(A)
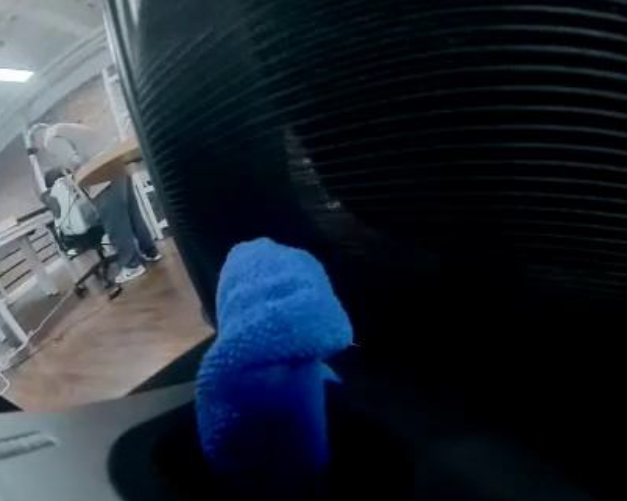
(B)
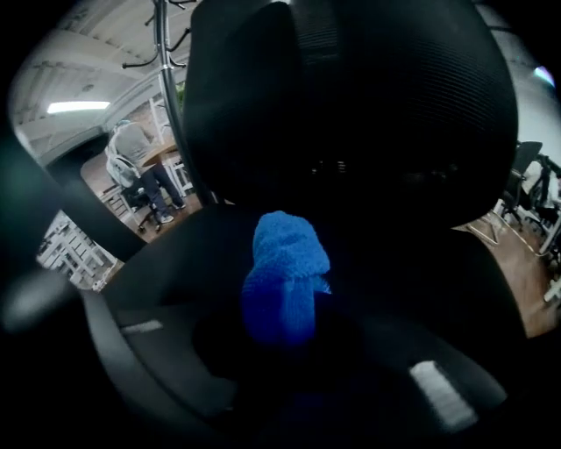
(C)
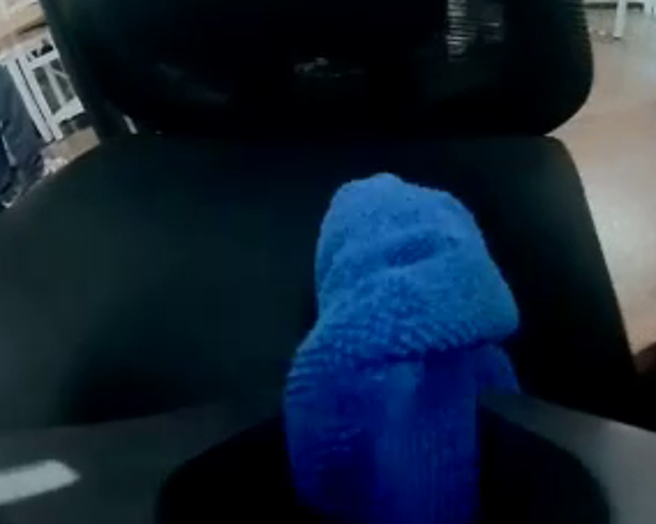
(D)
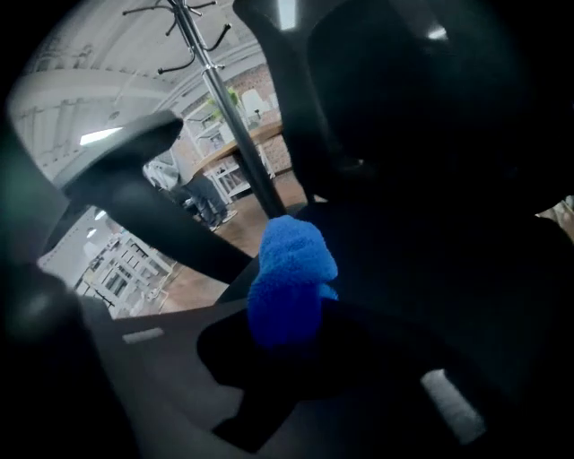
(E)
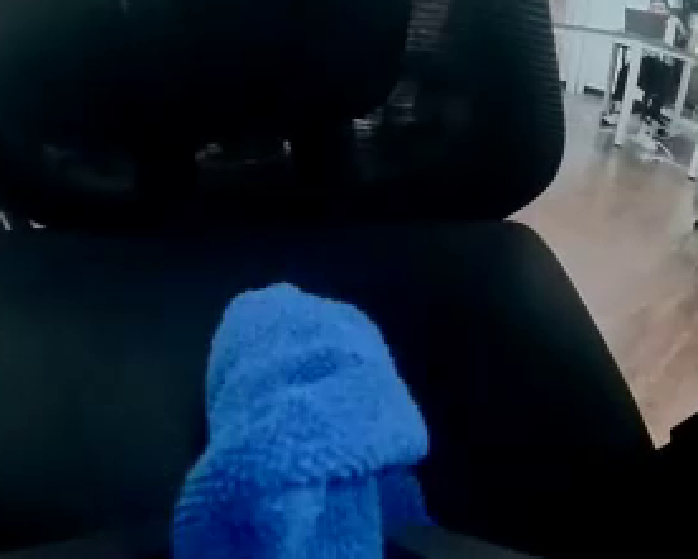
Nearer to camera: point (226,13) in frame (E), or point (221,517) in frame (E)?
Point (221,517) in frame (E).
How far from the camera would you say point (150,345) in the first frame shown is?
873 mm.
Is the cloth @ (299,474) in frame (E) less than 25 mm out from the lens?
Nope.
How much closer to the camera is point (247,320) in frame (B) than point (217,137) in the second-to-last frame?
2297 mm.
